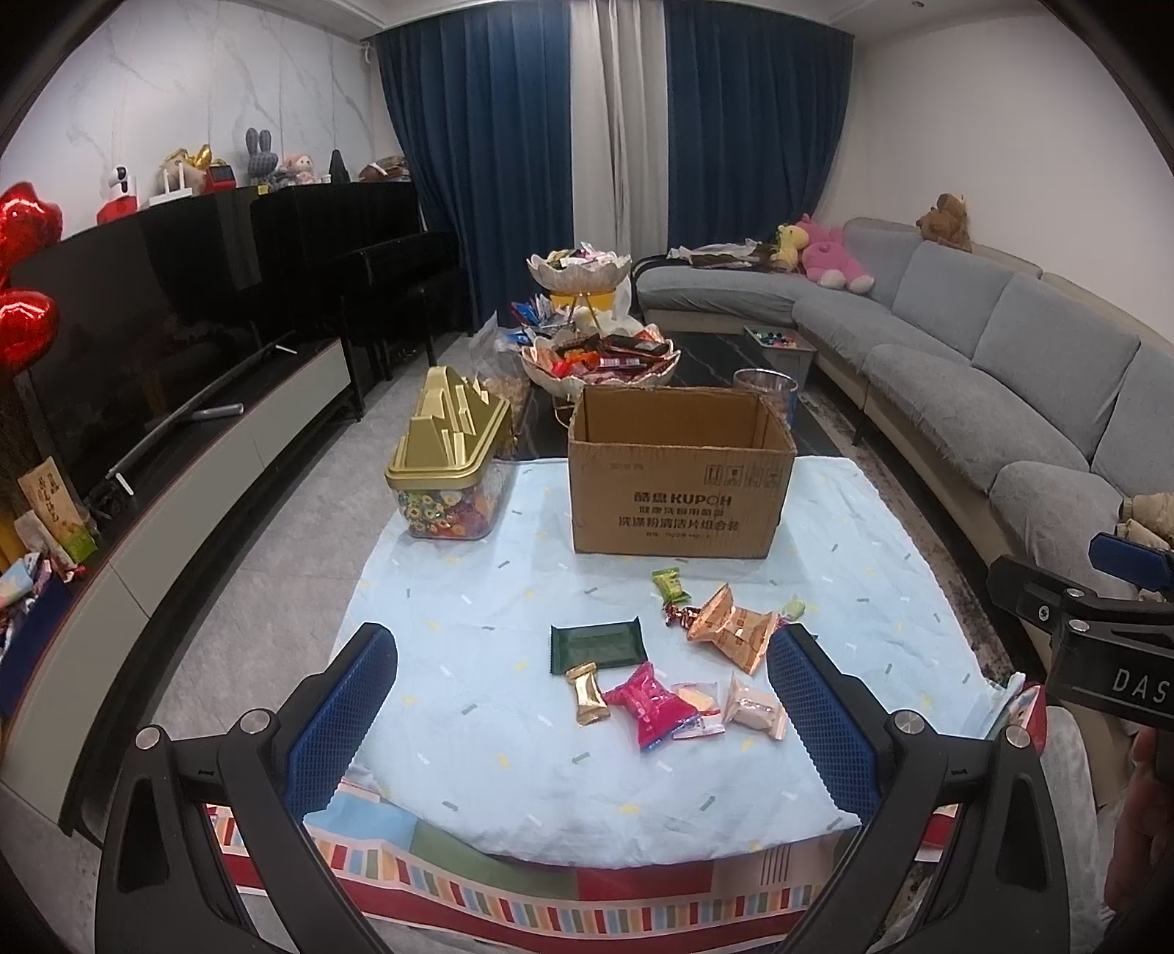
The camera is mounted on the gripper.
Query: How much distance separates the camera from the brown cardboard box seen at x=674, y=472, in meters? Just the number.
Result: 0.439
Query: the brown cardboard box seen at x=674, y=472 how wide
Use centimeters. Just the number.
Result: 22.7
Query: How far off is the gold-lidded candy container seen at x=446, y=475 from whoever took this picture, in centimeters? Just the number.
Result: 49.6
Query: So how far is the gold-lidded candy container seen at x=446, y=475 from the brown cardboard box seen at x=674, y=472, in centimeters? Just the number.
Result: 25.1
